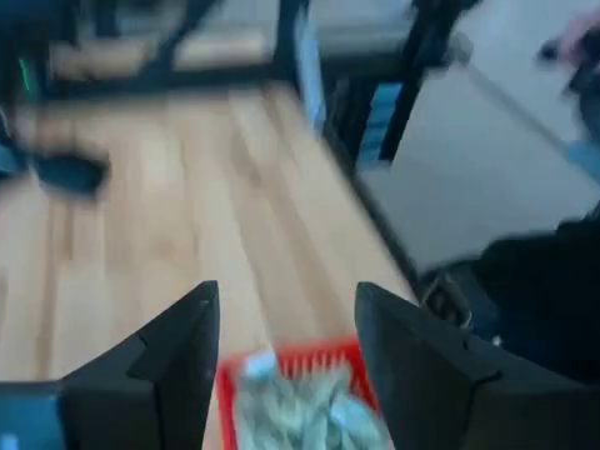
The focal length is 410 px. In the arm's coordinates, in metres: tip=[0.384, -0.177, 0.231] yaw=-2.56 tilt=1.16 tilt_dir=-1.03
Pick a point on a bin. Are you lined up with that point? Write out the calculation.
Bin: at (228, 375)
Where the gripper would land if it went straight down: below the image
Offset right in the image: about -0.012 m
Offset up in the image: about 0.067 m
Image right, in the arm's axes = (cos(yaw), sin(yaw)) = (cos(-2.56), sin(-2.56)) = (-0.836, -0.549)
Image up, in the arm's axes = (-sin(yaw), cos(yaw)) = (0.549, -0.836)
Move = offset right * image right + offset up * image up = -0.012 * (-0.836, -0.549) + 0.067 * (0.549, -0.836) = (0.047, -0.049) m
Goal = tip + move = (0.384, -0.177) + (0.047, -0.049) = (0.431, -0.226) m
Length of the move = sqrt(0.047^2 + (-0.049)^2) = 0.068 m
Lined up (within 0.02 m)? 0.068 >= 0.02, so no
